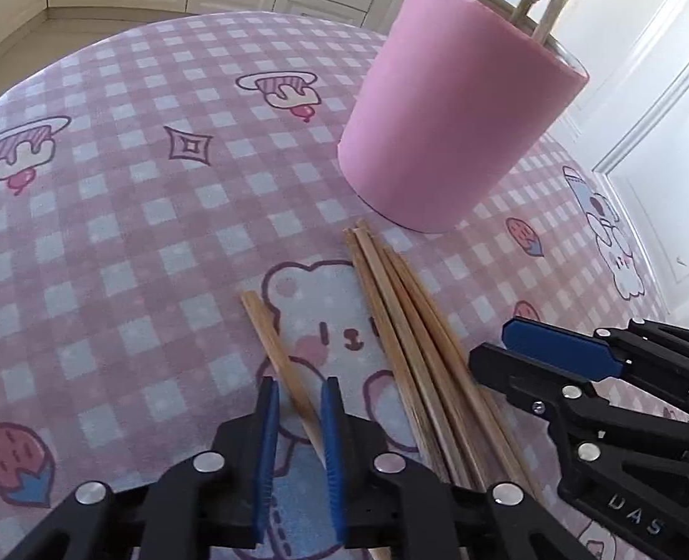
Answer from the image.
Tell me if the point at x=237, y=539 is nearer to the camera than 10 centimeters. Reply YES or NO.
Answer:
YES
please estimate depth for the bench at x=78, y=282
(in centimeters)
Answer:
11.6 centimeters
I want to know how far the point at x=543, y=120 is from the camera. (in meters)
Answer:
0.130 meters
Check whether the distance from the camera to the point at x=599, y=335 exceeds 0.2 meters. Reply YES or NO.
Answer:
NO
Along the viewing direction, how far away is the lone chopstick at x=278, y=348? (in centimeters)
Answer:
13.3 centimeters
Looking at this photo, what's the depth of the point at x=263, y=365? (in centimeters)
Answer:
12.9 centimeters
